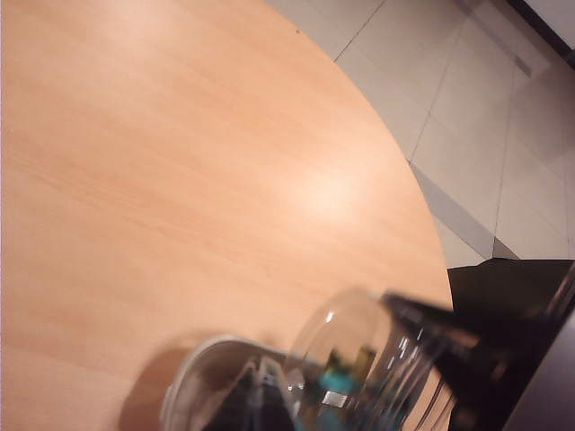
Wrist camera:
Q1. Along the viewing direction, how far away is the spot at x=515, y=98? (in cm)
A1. 311.2 cm.

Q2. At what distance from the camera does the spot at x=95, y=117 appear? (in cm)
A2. 41.1 cm.

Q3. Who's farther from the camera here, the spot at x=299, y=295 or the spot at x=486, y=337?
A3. The spot at x=299, y=295.

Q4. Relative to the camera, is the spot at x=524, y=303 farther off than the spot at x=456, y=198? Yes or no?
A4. No.

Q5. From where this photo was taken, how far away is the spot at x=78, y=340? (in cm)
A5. 31.8 cm.

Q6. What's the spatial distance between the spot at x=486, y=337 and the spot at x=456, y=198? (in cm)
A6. 203.3 cm.

